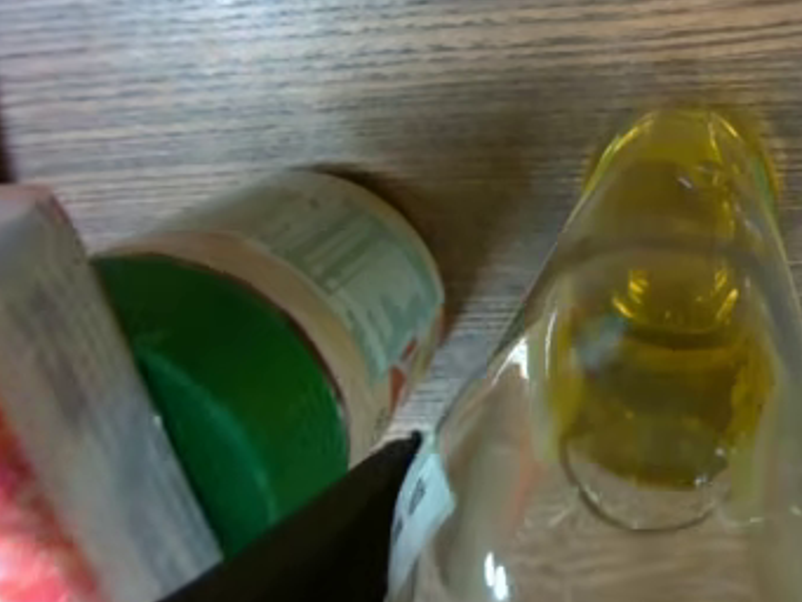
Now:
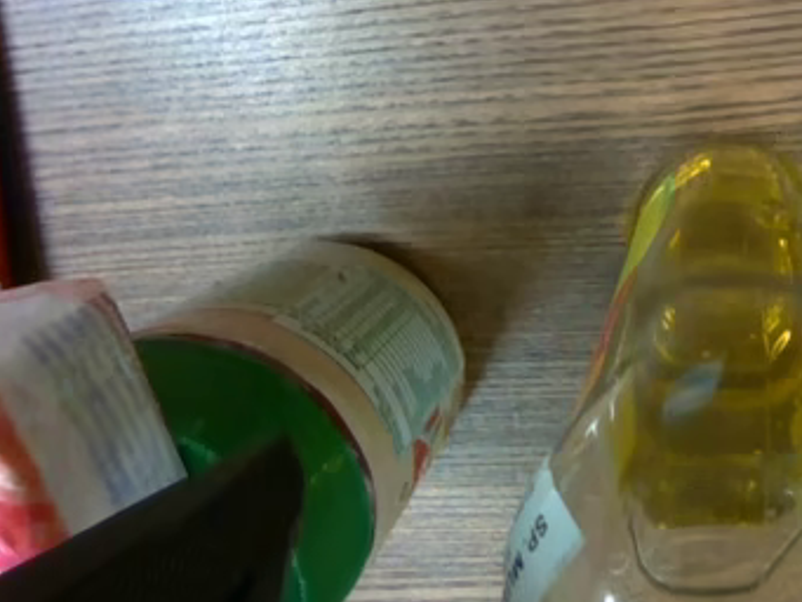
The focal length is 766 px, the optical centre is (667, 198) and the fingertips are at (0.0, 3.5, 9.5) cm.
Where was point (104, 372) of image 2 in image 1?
[52, 277]
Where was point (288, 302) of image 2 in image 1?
[258, 226]
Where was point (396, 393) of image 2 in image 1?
[370, 319]
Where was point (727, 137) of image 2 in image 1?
[711, 64]
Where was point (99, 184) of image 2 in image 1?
[66, 112]
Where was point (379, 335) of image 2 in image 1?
[352, 262]
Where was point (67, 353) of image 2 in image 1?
[10, 256]
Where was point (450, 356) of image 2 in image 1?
[428, 287]
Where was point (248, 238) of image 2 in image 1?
[221, 168]
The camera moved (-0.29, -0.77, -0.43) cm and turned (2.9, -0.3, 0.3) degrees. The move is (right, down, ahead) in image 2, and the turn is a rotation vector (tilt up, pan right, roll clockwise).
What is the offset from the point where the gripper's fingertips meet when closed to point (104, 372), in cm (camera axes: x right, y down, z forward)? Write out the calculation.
Match in image 1: (52, 277)
Lens distortion: small
Corrected for the turn = (52, 277) rotated by (-2.9, 0.3, -0.3) degrees = (55, 319)
Parallax in y = 319 − 372 = -53 px
Pixels from centre = 319 − 198 = 121 px
Depth = (focal length × move down − pixels from centre × move ahead) / parallax = (766 × (-0.77) − 121 × (-0.43)) / (-53) = (-589.82 − (-52.03)) / (-53) = -537.79 / (-53) = 10.1 cm
Right of the camera = (x − centre x) × depth / focal length = (104 − 667) × 10.1 / 766 = -7.4 cm
Down from the camera = (y − centre y) × depth / focal length = (372 − 198) × 10.1 / 766 = 2.3 cm
Offset = (right, down, depth) − fingertips = (-7.4, 2.3, 10.1) − (0.0, 3.5, 9.5) = (-7.4, -1.2, 0.6) cm
Between the fingers? no
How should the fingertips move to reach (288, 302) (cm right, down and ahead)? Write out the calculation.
Match in image 1: (258, 226)
Lens distortion: small
Corrected for the turn = (258, 226) rotated by (-2.9, 0.3, -0.3) degrees = (262, 267)
Parallax in y = 267 − 302 = -35 px
Pixels from centre = 267 − 198 = 69 px
Depth = (focal length × move down − pixels from centre × move ahead) / parallax = (766 × (-0.77) − 69 × (-0.43)) / (-35) = (-589.82 − (-29.67)) / (-35) = -560.15 / (-35) = 16.0 cm
Right of the camera = (x − centre x) × depth / focal length = (288 − 667) × 16.0 / 766 = -7.9 cm
Down from the camera = (y − centre y) × depth / focal length = (302 − 198) × 16.0 / 766 = 2.2 cm
Offset = (right, down, depth) − fingertips = (-7.9, 2.2, 16.0) − (0.0, 3.5, 9.5) = (-7.9, -1.3, 6.5) cm
Between the fingers? no
